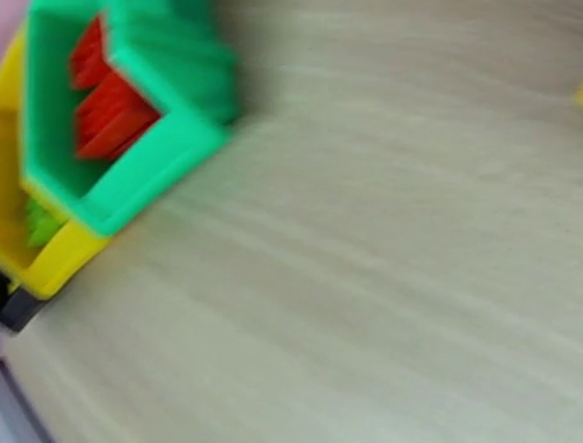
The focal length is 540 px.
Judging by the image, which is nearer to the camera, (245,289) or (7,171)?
(245,289)

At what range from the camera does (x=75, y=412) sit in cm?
42.3

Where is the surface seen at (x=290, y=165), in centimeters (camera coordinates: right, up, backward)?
(-0.1, 2.6, -25.3)

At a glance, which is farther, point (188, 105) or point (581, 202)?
point (188, 105)

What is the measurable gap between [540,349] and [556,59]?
10.3 centimetres

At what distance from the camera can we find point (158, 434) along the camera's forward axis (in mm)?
328

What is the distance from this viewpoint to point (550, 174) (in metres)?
0.17

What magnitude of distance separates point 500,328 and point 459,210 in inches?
1.82

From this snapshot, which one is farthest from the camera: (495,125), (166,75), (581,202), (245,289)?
(245,289)

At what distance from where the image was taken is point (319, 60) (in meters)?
0.24

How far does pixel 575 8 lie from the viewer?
0.16 metres

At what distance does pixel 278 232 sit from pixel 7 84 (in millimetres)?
295

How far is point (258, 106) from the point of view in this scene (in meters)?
0.27

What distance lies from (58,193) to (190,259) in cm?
9.0

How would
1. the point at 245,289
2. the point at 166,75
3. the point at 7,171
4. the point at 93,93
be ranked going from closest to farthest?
the point at 166,75 < the point at 245,289 < the point at 93,93 < the point at 7,171

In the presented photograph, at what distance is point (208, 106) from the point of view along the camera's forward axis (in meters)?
0.26

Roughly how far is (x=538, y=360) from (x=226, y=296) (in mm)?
166

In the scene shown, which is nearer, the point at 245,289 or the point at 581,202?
the point at 581,202

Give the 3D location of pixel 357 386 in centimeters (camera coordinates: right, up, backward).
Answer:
(2.8, -7.0, -22.1)

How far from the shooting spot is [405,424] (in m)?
0.20

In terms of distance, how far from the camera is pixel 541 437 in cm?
16.4

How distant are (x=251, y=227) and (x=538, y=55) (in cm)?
15.9

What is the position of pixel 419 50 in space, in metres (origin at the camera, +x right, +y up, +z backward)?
(0.051, 0.070, -0.206)
